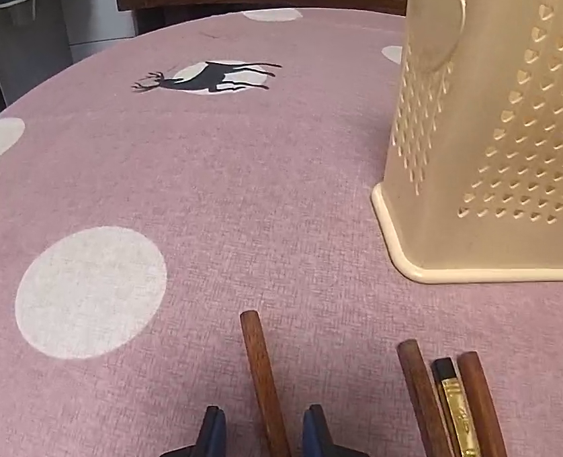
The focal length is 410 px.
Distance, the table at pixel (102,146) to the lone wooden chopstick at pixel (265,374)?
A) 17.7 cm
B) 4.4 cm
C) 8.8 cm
A

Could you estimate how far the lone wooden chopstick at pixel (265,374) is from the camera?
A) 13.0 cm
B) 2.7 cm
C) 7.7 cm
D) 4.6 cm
A

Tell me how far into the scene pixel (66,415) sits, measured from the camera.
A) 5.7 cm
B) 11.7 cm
B

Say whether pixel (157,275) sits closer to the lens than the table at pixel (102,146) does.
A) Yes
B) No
A

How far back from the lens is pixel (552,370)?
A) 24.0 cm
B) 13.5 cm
B

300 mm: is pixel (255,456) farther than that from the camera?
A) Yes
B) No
B

